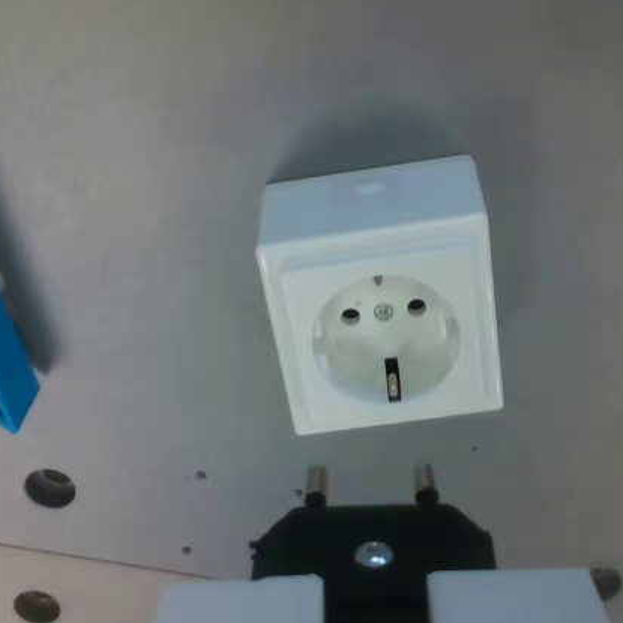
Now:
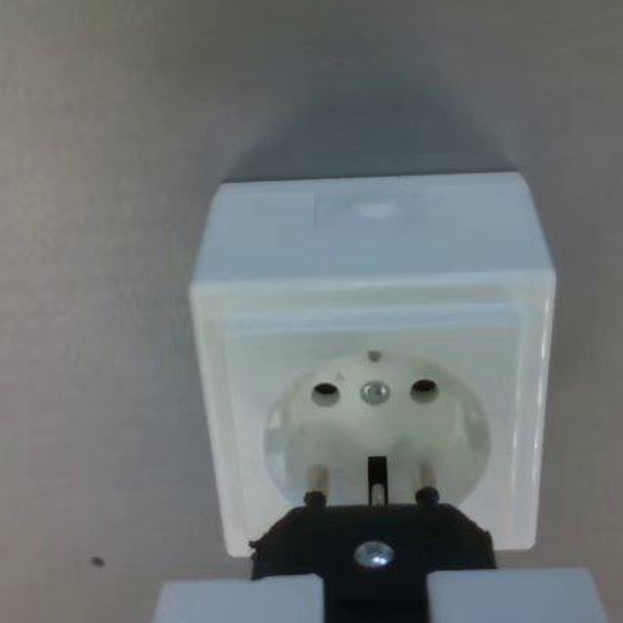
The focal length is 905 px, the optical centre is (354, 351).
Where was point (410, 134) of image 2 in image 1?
[391, 136]
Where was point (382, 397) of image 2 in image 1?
[388, 314]
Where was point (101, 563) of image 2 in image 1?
[203, 476]
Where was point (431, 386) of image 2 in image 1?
[421, 304]
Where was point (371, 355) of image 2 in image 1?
[376, 279]
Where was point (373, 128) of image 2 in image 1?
[365, 135]
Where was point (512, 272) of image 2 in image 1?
[460, 216]
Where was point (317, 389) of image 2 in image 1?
[345, 314]
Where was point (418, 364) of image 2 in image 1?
[409, 284]
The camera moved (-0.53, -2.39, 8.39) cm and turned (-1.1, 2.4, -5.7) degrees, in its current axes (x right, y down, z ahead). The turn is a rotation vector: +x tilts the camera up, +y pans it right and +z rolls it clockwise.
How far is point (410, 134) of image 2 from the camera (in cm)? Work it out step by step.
In image 1: (391, 136)
Lens distortion: small
With the camera's turn undone = (391, 136) rotated by (1.1, -2.4, 5.7) degrees = (375, 121)
Shift in x = 375 - 410 = -35 px
Pixels from centre = 375 - 354 = 21 px
Depth = (focal length × move right - pixels from centre × move ahead) / shift = (905 × (-0.53) - 21 × 8.39) / (-35) = (-479.65 - 176.19) / (-35) = -655.84 / (-35) = 18.7 cm
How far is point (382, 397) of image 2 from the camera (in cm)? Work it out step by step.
In image 1: (388, 314)
Lens distortion: small
With the camera's turn undone = (388, 314) rotated by (1.1, -2.4, 5.7) degrees = (355, 298)
Shift in y = 298 - 397 = -99 px
Pixels from centre = 298 - 351 = -53 px
Depth = (focal length × move down - pixels from centre × move ahead) / shift = (905 × (-2.39) - (-53) × 8.39) / (-99) = (-2162.95 - (-444.67)) / (-99) = -1718.28 / (-99) = 17.4 cm
